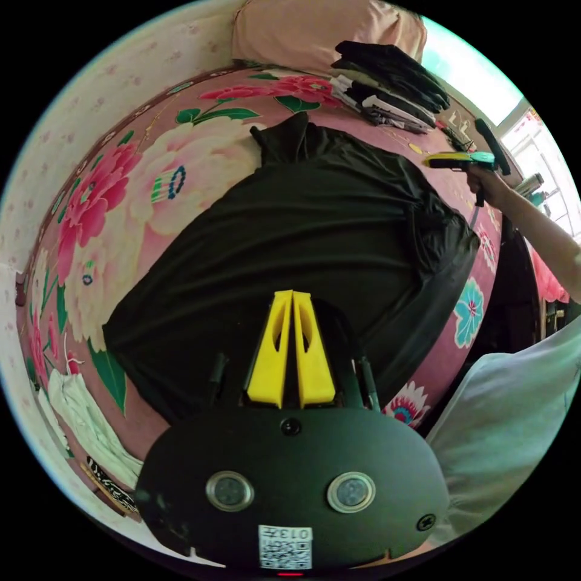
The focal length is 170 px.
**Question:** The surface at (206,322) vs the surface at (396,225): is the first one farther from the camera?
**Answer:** No

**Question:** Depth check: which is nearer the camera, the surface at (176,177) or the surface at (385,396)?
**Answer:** The surface at (385,396).

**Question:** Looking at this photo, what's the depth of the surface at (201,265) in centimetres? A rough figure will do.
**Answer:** Its depth is about 22 cm.

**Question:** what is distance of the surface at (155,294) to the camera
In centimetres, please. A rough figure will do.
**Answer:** Roughly 21 cm.

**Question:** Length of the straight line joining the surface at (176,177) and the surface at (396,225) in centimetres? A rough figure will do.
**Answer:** ~43 cm

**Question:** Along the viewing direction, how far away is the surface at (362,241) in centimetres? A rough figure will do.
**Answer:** 24 cm from the camera.

